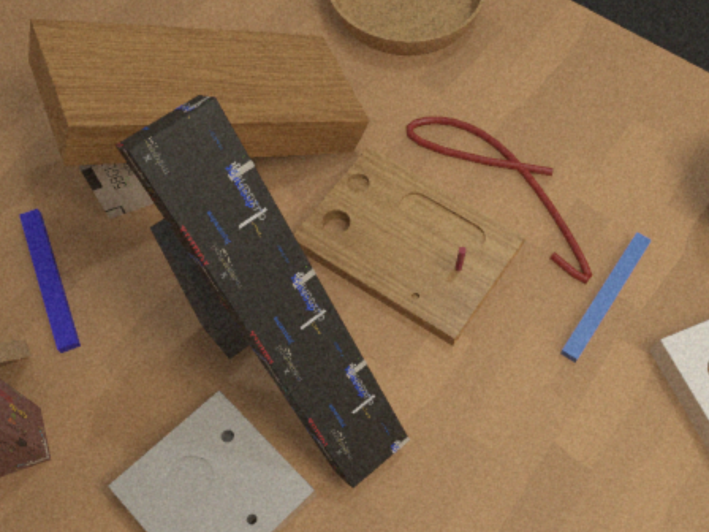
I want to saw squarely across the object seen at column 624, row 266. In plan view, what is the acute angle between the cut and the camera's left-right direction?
38 degrees
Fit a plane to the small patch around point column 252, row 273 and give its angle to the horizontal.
51 degrees
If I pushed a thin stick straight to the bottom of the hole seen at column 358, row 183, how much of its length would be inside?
0.006 m
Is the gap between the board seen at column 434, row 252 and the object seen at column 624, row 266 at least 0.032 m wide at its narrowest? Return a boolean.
True
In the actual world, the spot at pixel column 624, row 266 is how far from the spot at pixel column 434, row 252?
0.152 m
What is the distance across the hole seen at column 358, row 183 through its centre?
0.019 m
